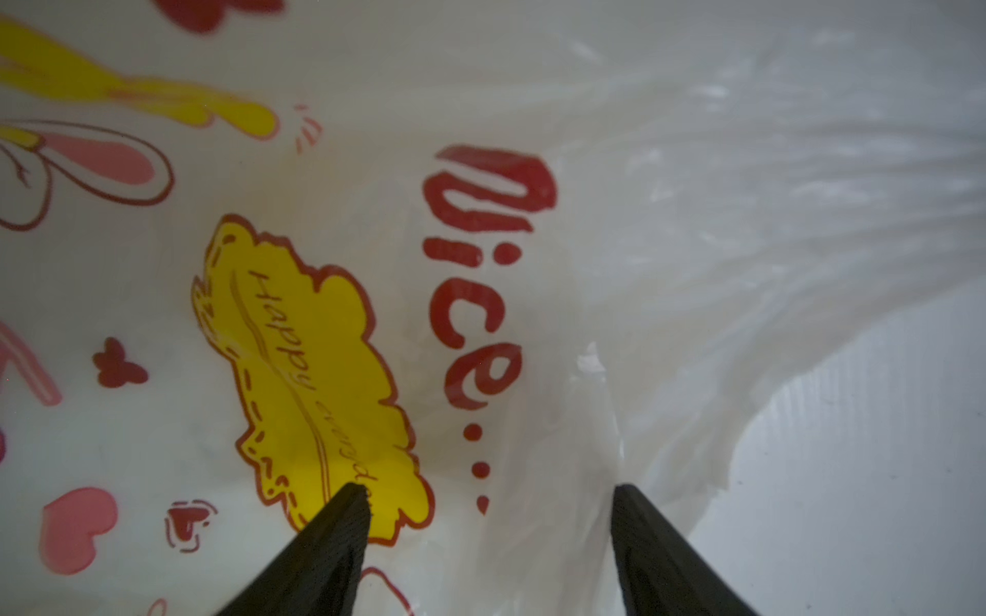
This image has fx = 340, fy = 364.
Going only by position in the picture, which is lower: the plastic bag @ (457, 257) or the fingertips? The fingertips are lower in the picture.
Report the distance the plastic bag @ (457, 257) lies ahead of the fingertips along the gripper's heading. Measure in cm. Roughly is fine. The along-axis distance from the fingertips to the plastic bag @ (457, 257) works out to 4 centimeters.
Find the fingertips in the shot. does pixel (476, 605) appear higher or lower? Pixel (476, 605) is lower in the shot.
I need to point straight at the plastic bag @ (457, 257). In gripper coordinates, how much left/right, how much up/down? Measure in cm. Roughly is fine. The alignment correction needed for the plastic bag @ (457, 257) in the end effector's frame is 1 centimeter left and 5 centimeters up.
